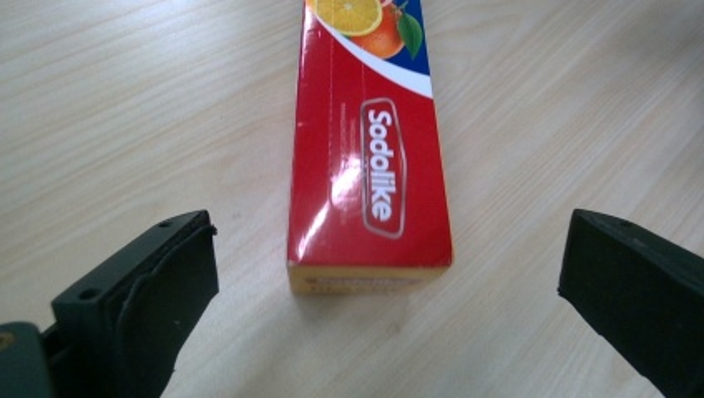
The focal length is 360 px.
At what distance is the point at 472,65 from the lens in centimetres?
21.9

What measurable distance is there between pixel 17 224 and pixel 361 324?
0.493 feet

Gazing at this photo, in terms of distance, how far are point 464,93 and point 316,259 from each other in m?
0.15

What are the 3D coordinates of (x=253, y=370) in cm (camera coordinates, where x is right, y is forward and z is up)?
(-3.9, 14.0, -6.7)

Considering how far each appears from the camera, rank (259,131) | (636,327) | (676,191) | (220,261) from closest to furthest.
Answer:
(636,327) → (220,261) → (259,131) → (676,191)

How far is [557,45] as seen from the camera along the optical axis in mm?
237

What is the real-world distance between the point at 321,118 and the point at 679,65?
0.27 meters

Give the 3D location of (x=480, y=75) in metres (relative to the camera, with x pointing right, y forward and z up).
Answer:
(0.078, 0.217, 0.075)

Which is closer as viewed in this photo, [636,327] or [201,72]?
[636,327]

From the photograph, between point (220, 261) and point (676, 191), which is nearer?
point (220, 261)

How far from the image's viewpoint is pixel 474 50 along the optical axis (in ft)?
0.74

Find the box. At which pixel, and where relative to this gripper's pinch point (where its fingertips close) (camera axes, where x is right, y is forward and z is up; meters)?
(371, 156), offset (-0.003, 0.016, 0.023)

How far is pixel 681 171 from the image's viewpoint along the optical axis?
20.9 cm

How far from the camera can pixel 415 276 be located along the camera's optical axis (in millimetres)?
128

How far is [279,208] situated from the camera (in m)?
0.17

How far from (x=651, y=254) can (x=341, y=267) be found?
79 millimetres

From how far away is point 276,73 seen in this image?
19.8 centimetres

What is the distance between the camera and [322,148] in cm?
12.9
